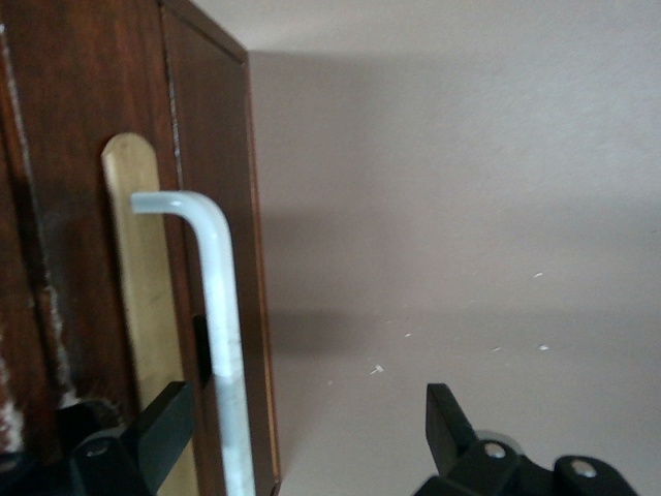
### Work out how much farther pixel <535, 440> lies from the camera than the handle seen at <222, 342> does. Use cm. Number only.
16.0

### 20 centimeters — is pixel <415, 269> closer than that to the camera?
no

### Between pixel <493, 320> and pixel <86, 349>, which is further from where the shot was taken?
pixel <493, 320>

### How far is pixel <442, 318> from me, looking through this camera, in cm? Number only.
29.3

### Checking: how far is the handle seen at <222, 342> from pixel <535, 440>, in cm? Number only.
27.4

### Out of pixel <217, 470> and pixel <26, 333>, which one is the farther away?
pixel <217, 470>

